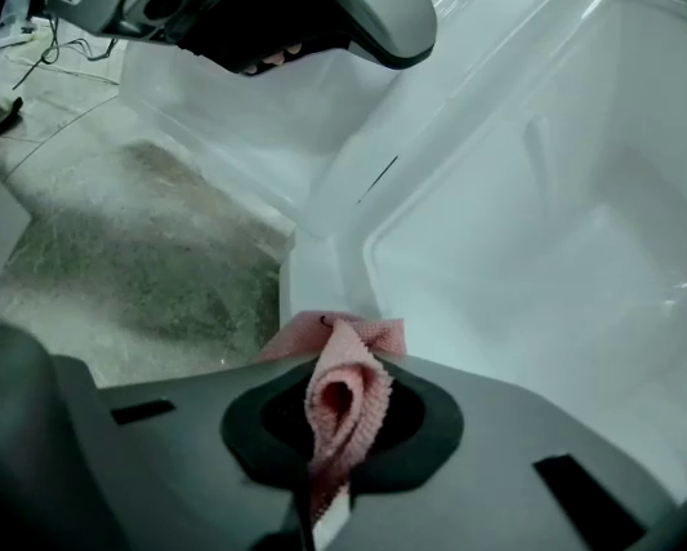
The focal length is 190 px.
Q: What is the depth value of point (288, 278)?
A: 0.13 meters
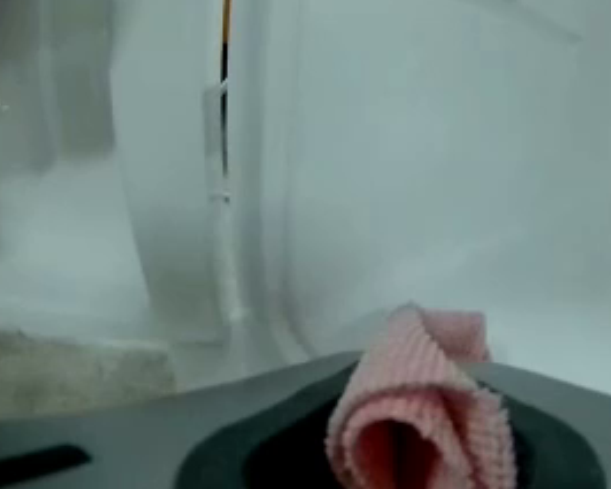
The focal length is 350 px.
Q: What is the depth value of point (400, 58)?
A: 0.10 meters
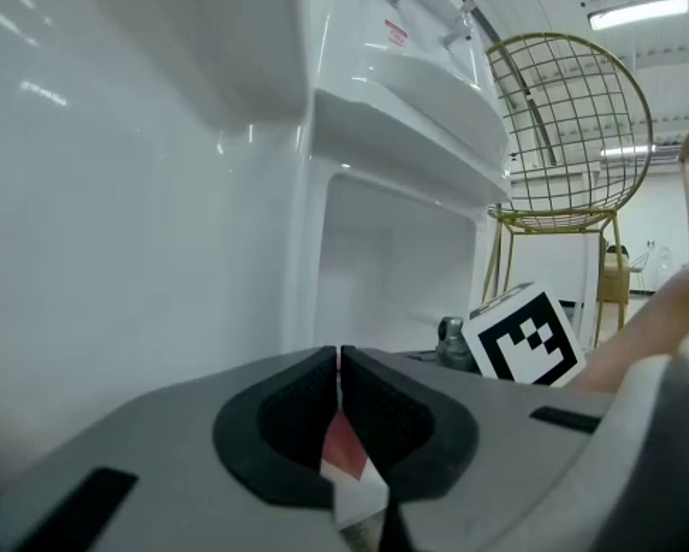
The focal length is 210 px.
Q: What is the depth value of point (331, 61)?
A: 0.10 meters
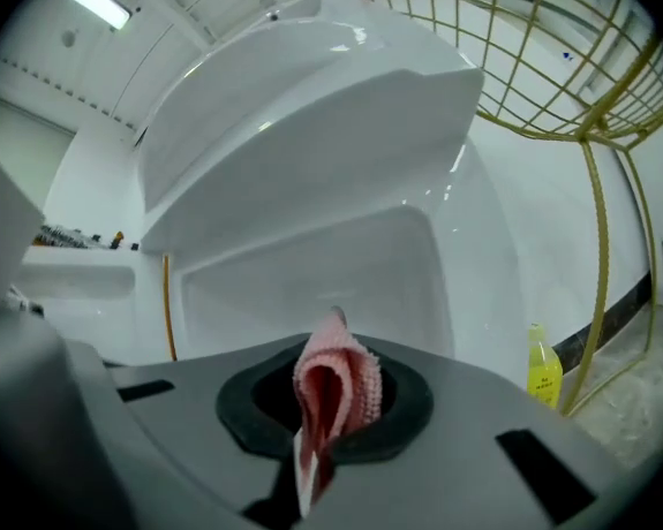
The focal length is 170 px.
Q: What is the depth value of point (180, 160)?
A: 0.08 meters
